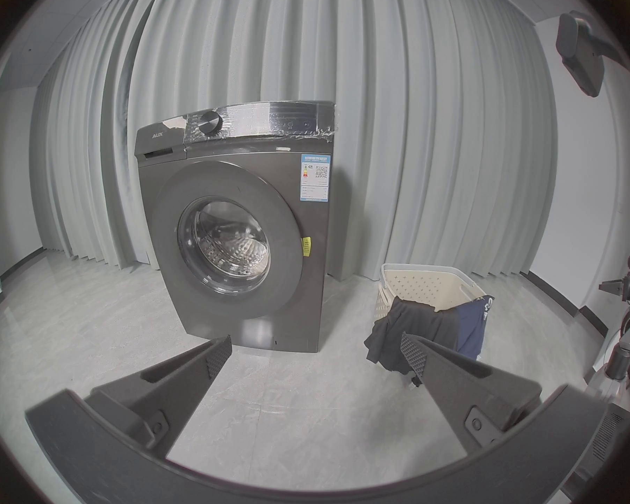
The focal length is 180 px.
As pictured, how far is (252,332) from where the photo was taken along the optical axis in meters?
0.62

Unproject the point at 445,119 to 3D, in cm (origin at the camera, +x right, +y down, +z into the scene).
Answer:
(77.3, -77.1, 77.1)

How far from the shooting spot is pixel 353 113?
0.77 meters

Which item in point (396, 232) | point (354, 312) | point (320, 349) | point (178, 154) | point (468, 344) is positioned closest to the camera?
point (178, 154)

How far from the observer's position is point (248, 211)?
0.43m

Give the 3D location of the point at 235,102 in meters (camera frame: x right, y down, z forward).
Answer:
(-0.419, -0.783, 0.736)

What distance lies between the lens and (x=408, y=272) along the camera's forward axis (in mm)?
690

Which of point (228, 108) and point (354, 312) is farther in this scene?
point (354, 312)

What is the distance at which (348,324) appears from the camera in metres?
0.84

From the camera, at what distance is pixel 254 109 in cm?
33.7

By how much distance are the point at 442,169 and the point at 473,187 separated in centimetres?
25.8

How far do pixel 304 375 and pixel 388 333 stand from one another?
1.139 feet

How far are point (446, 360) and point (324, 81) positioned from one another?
1.09 metres

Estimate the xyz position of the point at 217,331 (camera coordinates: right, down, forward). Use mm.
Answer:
(-386, 320, 639)

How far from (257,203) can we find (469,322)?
27.34 inches

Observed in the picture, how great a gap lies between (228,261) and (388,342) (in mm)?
577

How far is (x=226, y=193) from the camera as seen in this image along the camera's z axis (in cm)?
39.6

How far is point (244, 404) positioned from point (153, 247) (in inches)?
23.43

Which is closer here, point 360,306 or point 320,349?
point 320,349

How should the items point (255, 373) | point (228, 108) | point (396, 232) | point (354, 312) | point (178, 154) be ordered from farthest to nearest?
point (396, 232)
point (354, 312)
point (255, 373)
point (178, 154)
point (228, 108)

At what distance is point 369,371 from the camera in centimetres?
61.2

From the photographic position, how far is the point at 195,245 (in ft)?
1.82

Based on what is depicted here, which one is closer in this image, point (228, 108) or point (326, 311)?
point (228, 108)
